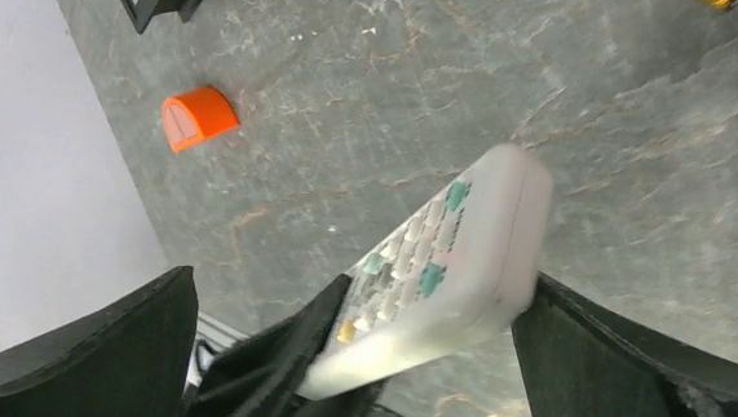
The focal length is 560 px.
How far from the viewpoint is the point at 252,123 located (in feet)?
1.329

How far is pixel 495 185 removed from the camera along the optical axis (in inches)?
4.98

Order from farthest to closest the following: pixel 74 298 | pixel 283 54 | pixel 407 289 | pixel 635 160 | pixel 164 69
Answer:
pixel 74 298 → pixel 164 69 → pixel 283 54 → pixel 635 160 → pixel 407 289

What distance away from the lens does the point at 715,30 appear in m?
0.180

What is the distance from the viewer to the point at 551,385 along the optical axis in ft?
0.386

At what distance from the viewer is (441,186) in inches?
11.71

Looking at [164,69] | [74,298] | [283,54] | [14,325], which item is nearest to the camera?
[283,54]

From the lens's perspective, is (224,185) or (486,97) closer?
(486,97)

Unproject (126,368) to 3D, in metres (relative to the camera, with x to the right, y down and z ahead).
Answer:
(-0.045, 0.030, 0.102)

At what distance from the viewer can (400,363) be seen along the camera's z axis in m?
0.148

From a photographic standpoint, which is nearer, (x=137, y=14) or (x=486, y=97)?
(x=486, y=97)

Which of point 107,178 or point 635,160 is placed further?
point 107,178

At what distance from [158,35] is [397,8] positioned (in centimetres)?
26.4

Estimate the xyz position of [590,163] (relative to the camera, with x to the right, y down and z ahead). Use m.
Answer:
(0.091, -0.019, 0.231)

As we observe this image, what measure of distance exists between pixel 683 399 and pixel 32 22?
0.744 meters

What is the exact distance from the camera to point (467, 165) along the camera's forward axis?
10.96 inches

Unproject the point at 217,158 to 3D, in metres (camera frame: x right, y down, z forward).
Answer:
(-0.127, -0.042, 0.469)

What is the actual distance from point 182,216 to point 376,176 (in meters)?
0.326

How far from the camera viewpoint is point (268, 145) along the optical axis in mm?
402

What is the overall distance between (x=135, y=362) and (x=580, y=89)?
18.8 centimetres

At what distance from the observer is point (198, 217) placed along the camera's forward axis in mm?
556

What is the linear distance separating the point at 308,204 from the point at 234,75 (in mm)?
105

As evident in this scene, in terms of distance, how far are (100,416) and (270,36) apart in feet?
0.956
